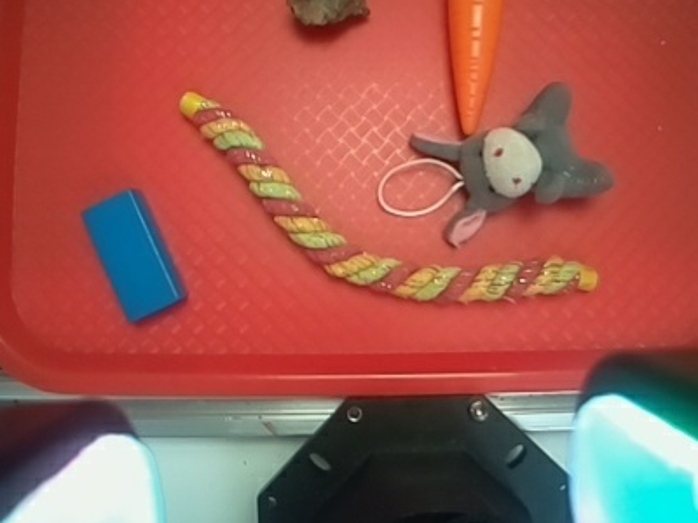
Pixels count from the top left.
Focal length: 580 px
Input: How far does the camera sit from the blue block seen at (133, 255)? Reply in plain English.
Output: Looks like 28.6 cm.
Input: From where this photo was taken, how far away is the red tray seen at (363, 332)? Reply in plain English.
Output: Approximately 29.0 cm.
Input: At what distance from the camera does the toy carrot seen at (477, 0) appear? Reply in plain English.
Output: It's 27.1 cm away.
Input: Can you tell me which is farther away, the spot at pixel (89, 203) or the plush mouse seen at (529, 163)? Reply in plain English.
Output: The spot at pixel (89, 203) lies farther out.
Input: Please determine how far apart the toy carrot seen at (477, 0) and the blue block seen at (133, 255) are. Reply in plain English.
Output: About 21.0 cm, straight-line.
Input: Find the distance between the spot at pixel (440, 232) and the camera. Reply in plain English.
Output: That's 29.1 cm.
Input: Estimate the true distance between the red tray seen at (363, 332) and the spot at pixel (569, 180). Reply in plain English.
Output: Around 12.3 cm.
